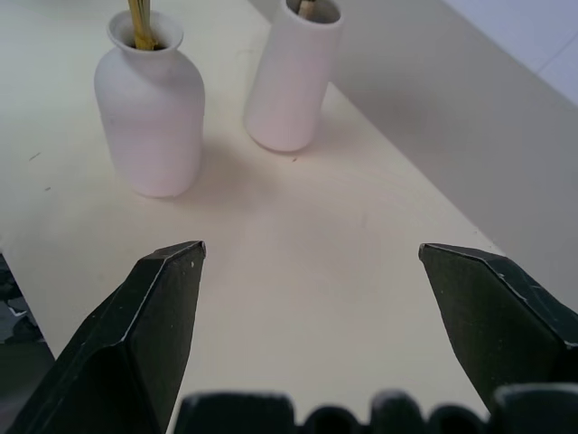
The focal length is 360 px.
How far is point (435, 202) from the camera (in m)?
0.43
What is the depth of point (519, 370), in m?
0.07
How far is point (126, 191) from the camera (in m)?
0.33
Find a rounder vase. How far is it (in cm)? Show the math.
Position in the image: (152, 108)
Edge pixels: (97, 99), (204, 99)
Span in pixels = 204 - 97 = 107 px
Real span ≈ 7.3 cm
Depth = focal length × real span / span in pixels = 360 × 7.3 / 107 = 24.6 cm
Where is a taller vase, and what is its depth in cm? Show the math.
Position in the image: (291, 76)
Edge pixels: (259, 64), (328, 83)
Span in pixels = √((328 - 259)² + (83 - 64)²) = 72 px
Real span ≈ 7.2 cm
Depth = focal length × real span / span in pixels = 360 × 7.2 / 72 = 36.0 cm
